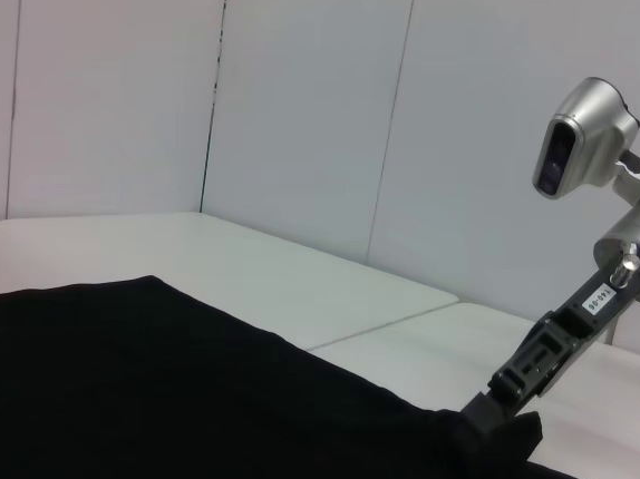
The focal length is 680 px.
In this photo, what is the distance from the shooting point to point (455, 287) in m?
1.017

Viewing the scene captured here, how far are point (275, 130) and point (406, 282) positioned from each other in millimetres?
359

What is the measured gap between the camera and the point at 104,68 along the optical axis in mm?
1062

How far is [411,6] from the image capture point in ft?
3.325

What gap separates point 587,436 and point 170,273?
52.1cm

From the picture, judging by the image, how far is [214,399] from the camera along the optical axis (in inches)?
21.17

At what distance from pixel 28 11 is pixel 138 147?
0.277 m

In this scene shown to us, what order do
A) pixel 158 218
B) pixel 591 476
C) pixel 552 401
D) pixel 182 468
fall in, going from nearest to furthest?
pixel 182 468 < pixel 591 476 < pixel 552 401 < pixel 158 218

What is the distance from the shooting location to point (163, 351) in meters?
0.611

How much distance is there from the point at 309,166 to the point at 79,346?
626mm

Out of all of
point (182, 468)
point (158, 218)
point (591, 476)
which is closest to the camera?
point (182, 468)

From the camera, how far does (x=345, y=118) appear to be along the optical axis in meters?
1.099

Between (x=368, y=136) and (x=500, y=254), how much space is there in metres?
0.278

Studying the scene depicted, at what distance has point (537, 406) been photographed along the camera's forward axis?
0.653 metres

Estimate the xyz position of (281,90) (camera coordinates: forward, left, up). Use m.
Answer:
(1.165, 0.066, 0.256)

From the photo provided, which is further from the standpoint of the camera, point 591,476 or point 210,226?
point 210,226

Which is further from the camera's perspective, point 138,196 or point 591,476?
point 138,196

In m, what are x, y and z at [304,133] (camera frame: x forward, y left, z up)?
(1.147, 0.025, 0.180)

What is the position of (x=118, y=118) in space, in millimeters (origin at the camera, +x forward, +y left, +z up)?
(1106, 328, 197)

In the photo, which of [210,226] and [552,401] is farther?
[210,226]

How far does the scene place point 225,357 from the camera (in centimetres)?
62.4

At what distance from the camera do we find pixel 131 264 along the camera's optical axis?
2.895ft

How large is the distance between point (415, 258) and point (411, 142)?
0.590 feet
